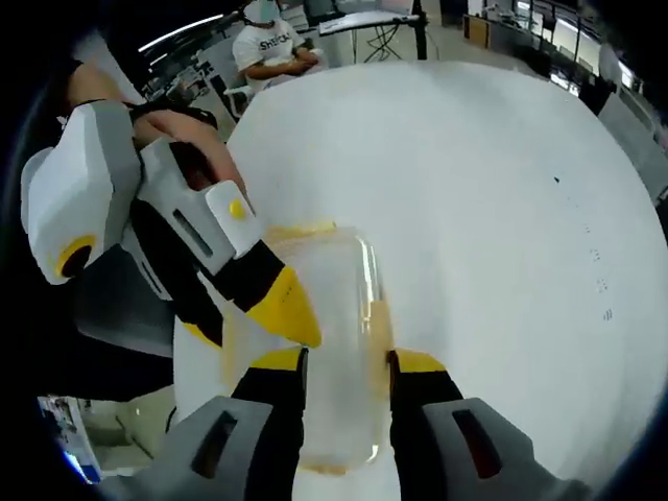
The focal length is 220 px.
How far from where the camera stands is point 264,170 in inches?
12.42

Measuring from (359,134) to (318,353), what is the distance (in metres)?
0.300

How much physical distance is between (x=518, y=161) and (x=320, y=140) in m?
0.305

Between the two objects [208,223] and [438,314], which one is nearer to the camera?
[208,223]

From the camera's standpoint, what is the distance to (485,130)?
0.847 ft

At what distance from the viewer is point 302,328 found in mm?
115

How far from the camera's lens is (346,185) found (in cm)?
26.3

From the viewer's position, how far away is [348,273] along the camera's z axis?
0.218m

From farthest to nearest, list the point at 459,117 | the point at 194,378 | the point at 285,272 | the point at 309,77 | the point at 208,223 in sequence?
the point at 309,77
the point at 459,117
the point at 194,378
the point at 285,272
the point at 208,223

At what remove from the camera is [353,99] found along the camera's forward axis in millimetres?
356

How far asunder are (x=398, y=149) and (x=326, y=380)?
290 mm

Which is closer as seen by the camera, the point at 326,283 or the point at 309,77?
the point at 326,283

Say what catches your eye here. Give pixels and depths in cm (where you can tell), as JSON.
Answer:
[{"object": "person", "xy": [273, 47]}, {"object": "yellow latch", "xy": [303, 228], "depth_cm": 25.2}, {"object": "container", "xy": [339, 344], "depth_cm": 19.2}, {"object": "bench", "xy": [501, 209], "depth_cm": 20.5}]

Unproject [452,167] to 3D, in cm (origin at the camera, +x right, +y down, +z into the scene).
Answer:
(14.0, -11.0, 24.2)

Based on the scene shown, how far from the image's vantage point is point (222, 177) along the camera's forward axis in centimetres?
9.3

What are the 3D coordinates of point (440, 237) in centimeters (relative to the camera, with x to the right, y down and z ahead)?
(10.1, -1.7, 21.1)

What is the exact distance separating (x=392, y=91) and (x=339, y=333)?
0.439 metres

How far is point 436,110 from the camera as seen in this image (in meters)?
0.298
